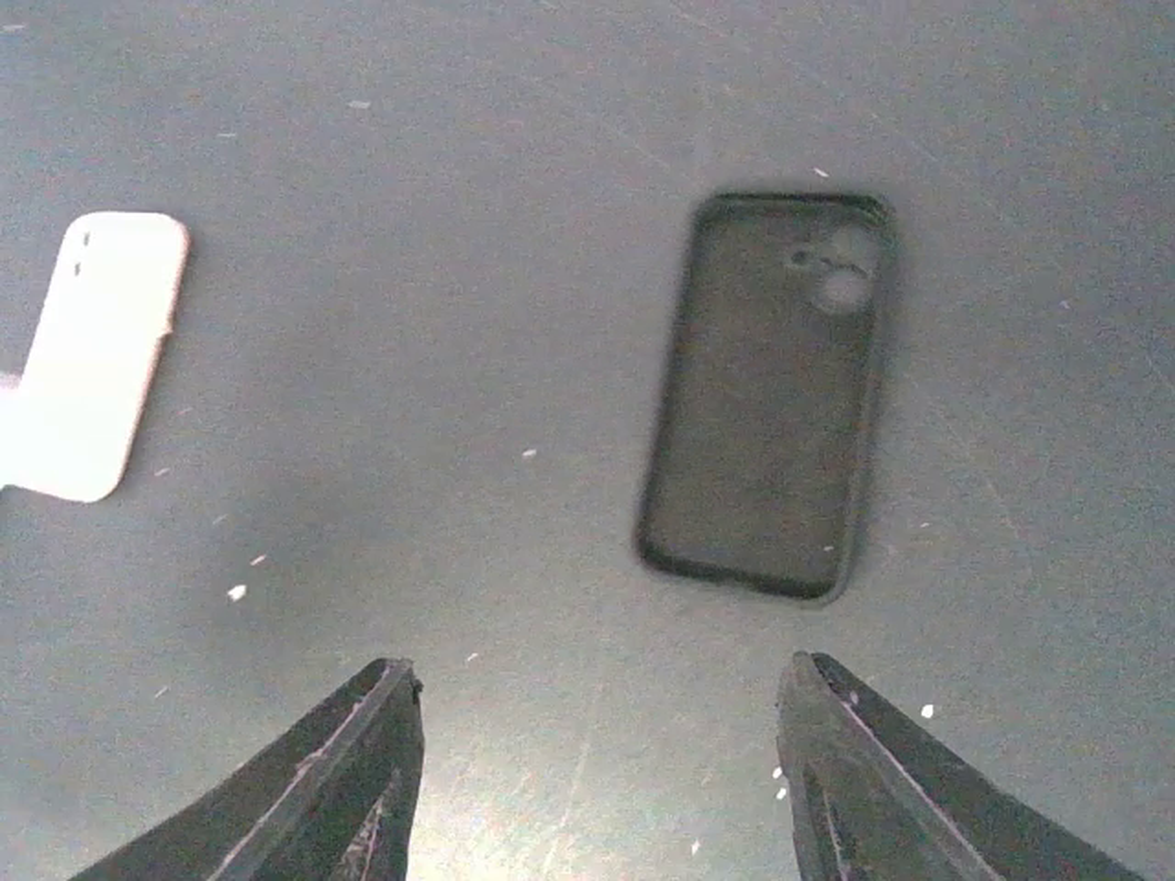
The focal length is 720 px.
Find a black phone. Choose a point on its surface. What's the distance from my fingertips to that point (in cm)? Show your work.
Where the fingertips would meet: pixel (601, 692), depth ≈ 9.6 cm
Black phone: pixel (760, 448), depth ≈ 25.9 cm
Forward = object depth - fingertip depth = 25.9 - 9.6 = 16.3 cm
Right of the fingertips ≈ 6.2 cm
Down from the fingertips ≈ -3.1 cm
Total distance = sqrt(forward^2 + right^2 + down^2) = sqrt(16.3^2 + 6.2^2 + (-3.1)^2) = 17.7 cm
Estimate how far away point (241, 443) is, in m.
0.342
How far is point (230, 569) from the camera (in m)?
0.330
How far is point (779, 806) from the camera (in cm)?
23.7
